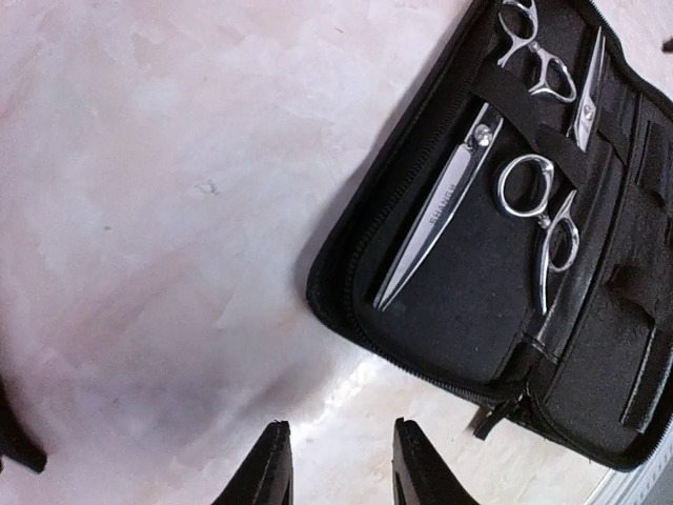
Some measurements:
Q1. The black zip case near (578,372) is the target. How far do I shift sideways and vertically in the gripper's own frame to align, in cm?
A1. The gripper should go 11.6 cm to the right and 3.0 cm down.

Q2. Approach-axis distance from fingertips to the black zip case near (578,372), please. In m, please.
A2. 0.044 m or so.

